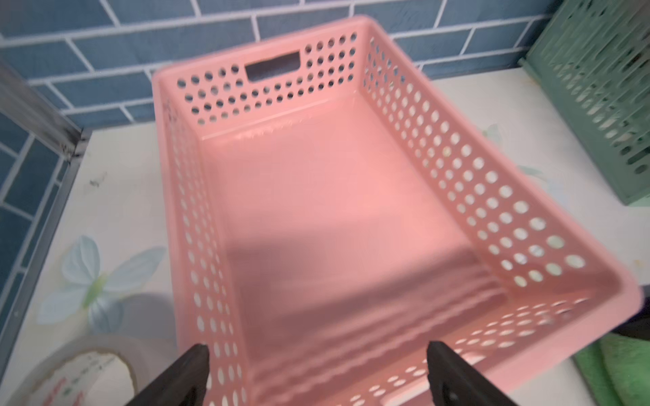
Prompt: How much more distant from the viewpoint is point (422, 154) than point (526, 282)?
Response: 7 centimetres more distance.

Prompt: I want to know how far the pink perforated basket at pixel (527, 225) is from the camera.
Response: Maybe 17 centimetres.

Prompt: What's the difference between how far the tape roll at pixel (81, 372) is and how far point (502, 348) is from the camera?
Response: Around 4 centimetres, I think.

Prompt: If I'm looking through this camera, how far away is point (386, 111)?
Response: Its depth is about 28 centimetres.

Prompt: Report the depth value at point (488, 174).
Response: Close to 18 centimetres.

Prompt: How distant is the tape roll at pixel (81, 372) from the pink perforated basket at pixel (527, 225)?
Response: About 35 centimetres.

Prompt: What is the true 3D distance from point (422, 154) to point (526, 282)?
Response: I'd say 14 centimetres.

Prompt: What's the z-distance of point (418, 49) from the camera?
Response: The depth is 32 centimetres.

